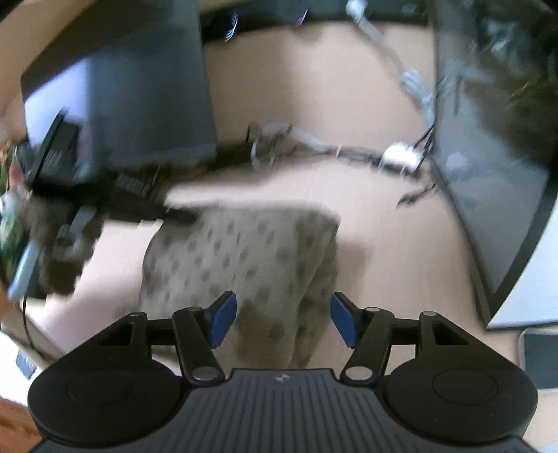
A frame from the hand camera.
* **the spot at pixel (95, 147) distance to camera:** 45 cm
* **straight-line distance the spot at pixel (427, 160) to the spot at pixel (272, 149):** 31 cm
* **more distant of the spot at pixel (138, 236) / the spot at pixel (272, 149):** the spot at pixel (272, 149)
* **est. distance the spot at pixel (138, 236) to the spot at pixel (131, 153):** 18 cm
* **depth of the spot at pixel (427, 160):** 43 cm
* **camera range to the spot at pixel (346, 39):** 38 cm
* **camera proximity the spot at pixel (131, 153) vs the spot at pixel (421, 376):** the spot at pixel (421, 376)
